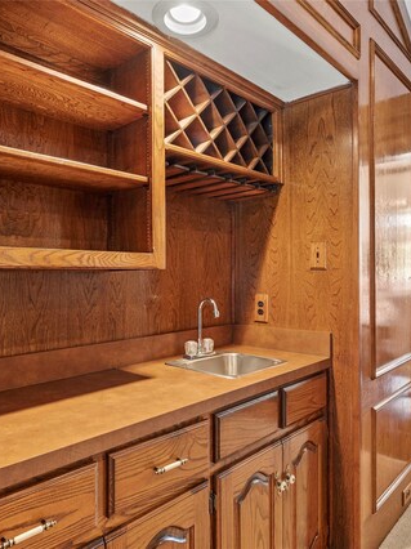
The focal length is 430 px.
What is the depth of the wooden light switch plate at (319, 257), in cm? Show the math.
Edge pixels: (318, 242), (318, 270)
Real span ≈ 13.0 cm
Span in pixels = 270 - 242 = 28 px
Depth = focal length × real span / span in pixels = 430 × 13.0 / 28 = 199.6 cm
